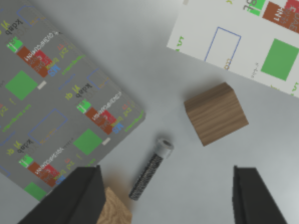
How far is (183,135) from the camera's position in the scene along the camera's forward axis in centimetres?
28.3

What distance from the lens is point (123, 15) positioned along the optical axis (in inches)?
9.81

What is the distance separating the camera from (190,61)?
25.9cm

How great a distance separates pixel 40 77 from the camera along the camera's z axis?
0.253 m
